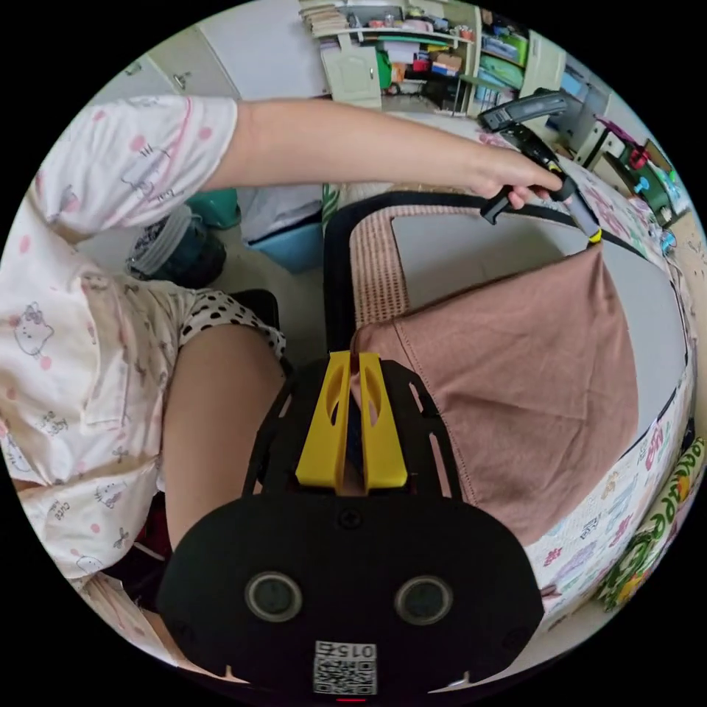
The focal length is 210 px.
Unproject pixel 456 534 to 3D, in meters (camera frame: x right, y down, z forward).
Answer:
(0.026, 0.045, 0.040)

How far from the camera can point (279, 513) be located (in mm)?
45

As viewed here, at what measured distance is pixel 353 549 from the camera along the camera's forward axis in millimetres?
39

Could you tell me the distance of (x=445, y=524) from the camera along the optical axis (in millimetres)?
42

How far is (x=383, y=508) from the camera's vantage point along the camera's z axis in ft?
0.155

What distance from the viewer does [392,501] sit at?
0.049 m

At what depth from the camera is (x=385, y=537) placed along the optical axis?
4.1 centimetres

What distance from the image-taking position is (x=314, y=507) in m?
0.047

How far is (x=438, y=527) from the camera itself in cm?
4.2

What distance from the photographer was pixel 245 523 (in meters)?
0.041

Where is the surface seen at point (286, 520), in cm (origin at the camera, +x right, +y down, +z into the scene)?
(-1.8, 4.1, 4.4)

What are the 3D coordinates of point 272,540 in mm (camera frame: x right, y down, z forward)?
(-21, 45, 39)
